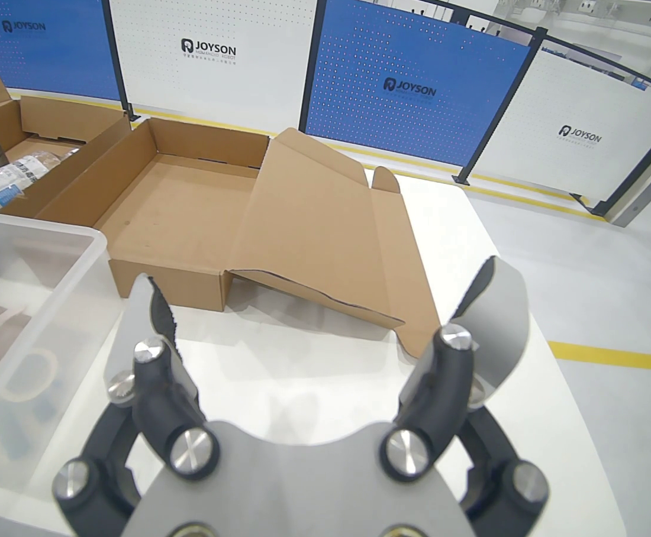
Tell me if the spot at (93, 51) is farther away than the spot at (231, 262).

Yes.

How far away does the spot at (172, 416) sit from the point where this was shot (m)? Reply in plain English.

Maybe 0.06m.

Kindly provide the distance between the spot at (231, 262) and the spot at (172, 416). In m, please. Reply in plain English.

It's about 0.23m.

